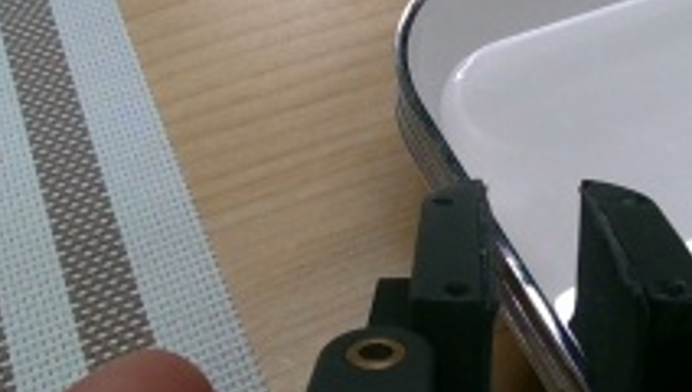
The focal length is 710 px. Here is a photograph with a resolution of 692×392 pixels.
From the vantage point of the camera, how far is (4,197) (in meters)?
0.152

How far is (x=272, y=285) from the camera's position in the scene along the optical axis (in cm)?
13.7

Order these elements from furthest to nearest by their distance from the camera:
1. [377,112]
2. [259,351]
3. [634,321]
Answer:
1. [377,112]
2. [259,351]
3. [634,321]

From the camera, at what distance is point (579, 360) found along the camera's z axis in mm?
86

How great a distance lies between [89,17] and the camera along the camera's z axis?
180mm

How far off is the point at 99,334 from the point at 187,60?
67 millimetres

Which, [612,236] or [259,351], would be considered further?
[259,351]

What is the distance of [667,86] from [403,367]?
4.54 inches

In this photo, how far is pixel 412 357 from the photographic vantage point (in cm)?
6.5

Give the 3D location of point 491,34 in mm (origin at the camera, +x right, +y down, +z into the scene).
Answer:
(33, -36, 156)

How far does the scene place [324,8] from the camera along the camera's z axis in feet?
0.586

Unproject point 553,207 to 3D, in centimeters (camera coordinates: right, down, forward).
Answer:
(3.9, 0.2, 12.8)

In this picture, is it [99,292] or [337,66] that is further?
[337,66]

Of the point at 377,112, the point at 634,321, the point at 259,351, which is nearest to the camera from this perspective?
the point at 634,321

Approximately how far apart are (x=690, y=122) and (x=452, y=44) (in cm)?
5.4

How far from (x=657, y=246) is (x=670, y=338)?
12 mm

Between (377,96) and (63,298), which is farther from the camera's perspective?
(377,96)

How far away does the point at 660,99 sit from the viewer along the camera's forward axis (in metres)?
0.147

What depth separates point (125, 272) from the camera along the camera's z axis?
0.461 ft

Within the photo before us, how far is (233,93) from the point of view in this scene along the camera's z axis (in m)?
0.165

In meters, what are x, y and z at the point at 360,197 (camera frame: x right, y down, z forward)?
(0.004, 0.000, 0.147)

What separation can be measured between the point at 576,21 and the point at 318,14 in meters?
0.062

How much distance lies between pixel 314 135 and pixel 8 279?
63mm
